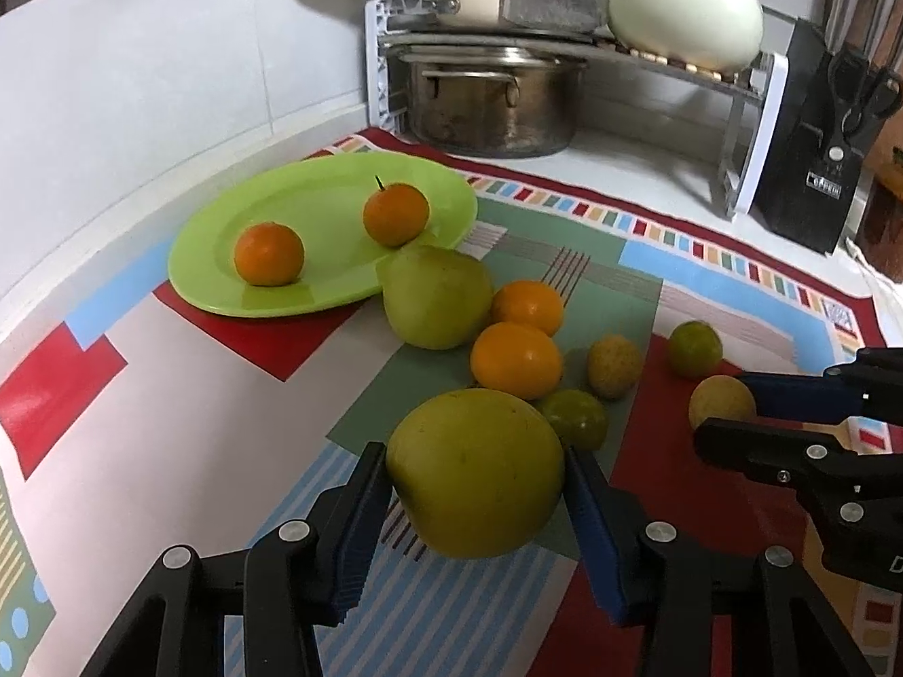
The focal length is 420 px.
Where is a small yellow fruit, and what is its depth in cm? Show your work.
Pixel: (615, 360)
Opposite edges: (615, 335), (615, 399)
Apparent span = 399 - 335 = 64 px
True span ~ 2.8 cm
Depth = focal length * true span / apparent span = 420 * 2.8 / 64 = 18.4 cm
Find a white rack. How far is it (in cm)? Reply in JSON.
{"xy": [736, 198], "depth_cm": 31.1}
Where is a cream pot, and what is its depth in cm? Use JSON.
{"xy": [679, 14], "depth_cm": 22.5}
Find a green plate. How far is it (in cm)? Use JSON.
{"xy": [317, 195], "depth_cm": 30.5}
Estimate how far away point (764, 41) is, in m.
0.320
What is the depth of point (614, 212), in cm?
31.4
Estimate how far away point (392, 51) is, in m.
0.349
